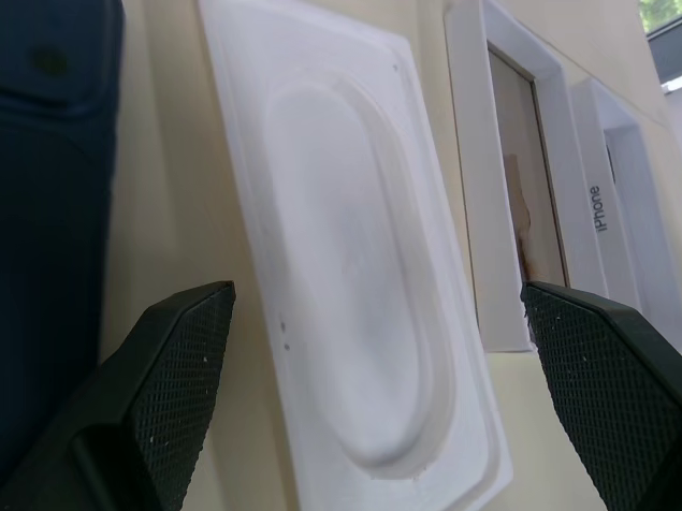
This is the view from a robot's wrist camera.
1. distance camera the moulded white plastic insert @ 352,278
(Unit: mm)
approx. 135 mm
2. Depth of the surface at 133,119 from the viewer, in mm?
approx. 104 mm
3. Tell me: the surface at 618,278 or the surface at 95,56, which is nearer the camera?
the surface at 95,56
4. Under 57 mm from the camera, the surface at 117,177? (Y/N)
N
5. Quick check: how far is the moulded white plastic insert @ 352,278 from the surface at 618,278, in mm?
approx. 205 mm
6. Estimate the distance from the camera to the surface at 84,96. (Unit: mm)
approx. 93 mm
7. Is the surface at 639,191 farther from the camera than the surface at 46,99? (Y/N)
Y
